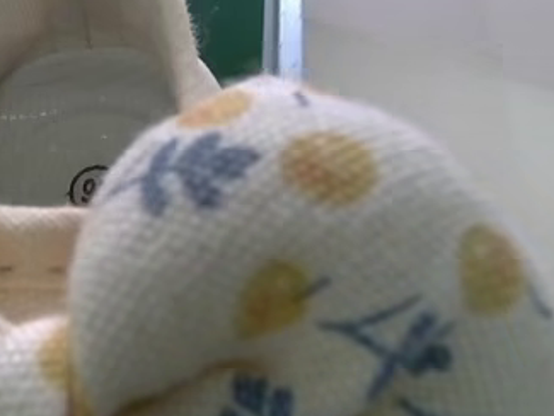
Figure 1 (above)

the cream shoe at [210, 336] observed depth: 2 in
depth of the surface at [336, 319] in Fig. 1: 2 in
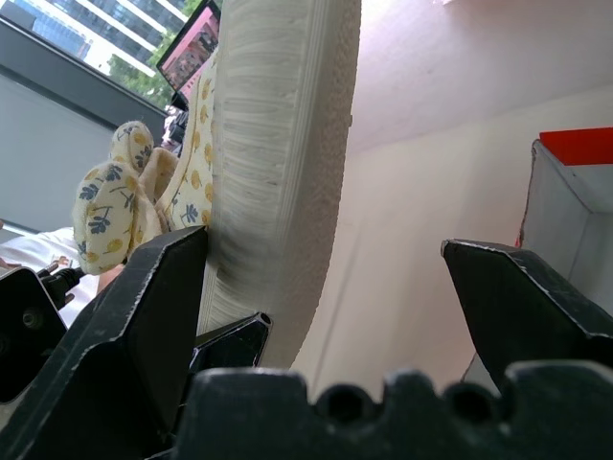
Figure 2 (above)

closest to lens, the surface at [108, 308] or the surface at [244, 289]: The surface at [108, 308]
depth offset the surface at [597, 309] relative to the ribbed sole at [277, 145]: -1 in
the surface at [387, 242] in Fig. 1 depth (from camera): 2 in
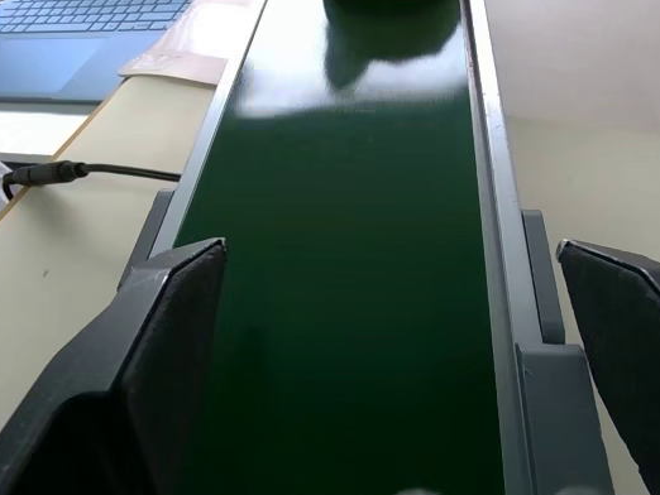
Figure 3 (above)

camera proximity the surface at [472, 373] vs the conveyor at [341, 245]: The surface at [472, 373]
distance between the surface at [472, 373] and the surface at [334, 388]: 1 in
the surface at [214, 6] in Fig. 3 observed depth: 13 in
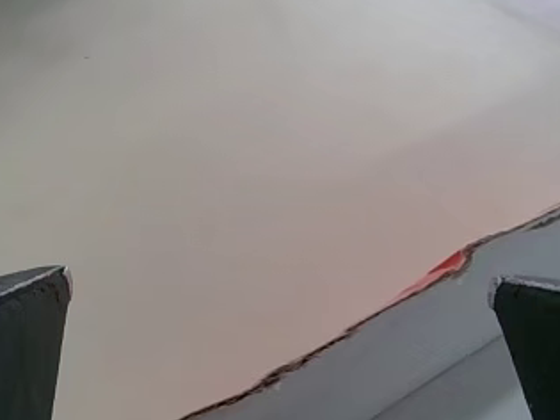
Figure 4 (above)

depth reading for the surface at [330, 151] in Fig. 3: 6 in
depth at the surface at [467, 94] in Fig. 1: 9 in
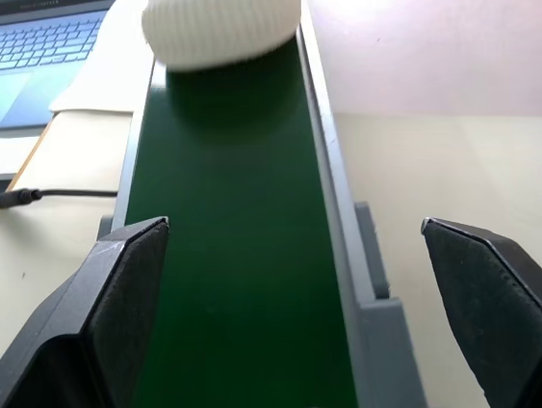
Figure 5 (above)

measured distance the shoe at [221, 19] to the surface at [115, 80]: 6 in
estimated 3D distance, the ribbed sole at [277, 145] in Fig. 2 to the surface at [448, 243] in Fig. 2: 2 in
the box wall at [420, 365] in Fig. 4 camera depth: 7 in
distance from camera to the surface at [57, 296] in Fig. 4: 4 in
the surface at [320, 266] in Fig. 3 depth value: 5 in
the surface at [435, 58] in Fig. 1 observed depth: 10 in
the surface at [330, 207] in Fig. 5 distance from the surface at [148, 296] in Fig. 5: 3 in
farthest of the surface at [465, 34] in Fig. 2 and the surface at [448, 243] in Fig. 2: The surface at [465, 34] in Fig. 2
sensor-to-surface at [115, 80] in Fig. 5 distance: 12 in
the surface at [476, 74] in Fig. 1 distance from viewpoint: 9 in
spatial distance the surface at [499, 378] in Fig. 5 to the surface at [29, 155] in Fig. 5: 12 in
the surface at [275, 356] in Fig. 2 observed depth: 4 in
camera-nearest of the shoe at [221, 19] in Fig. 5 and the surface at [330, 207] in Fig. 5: The surface at [330, 207] in Fig. 5
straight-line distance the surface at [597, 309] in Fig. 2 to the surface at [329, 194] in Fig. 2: 2 in
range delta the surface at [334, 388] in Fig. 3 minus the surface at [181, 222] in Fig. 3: -1 in
